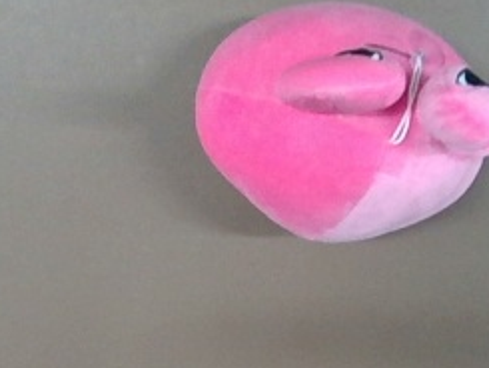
**Question:** In the real world, how wide is the pink toy located at (342, 115)? Tell me briefly.
**Answer:** Roughly 170 millimetres.

**Question:** Distance of the pink toy located at (342, 115) from the lens? Tell me briefly.
**Answer:** Close to 417 millimetres.

